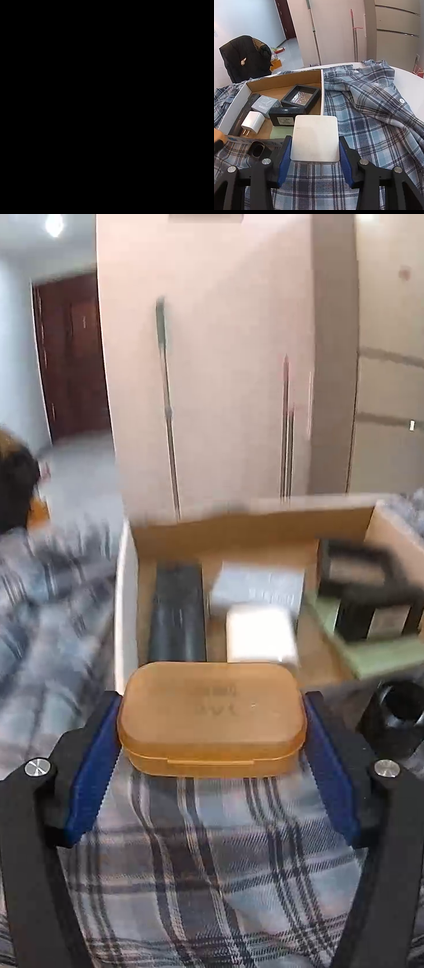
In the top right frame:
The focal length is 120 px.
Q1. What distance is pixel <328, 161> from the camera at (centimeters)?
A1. 10.0 cm.

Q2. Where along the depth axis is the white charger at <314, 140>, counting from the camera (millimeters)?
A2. 112 mm.

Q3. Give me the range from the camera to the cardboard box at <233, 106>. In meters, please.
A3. 0.265 m.

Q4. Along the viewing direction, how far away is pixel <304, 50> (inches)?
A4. 62.5 in.

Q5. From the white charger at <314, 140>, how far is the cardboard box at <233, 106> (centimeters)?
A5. 27.4 cm.

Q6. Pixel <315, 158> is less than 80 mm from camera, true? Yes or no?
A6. No.

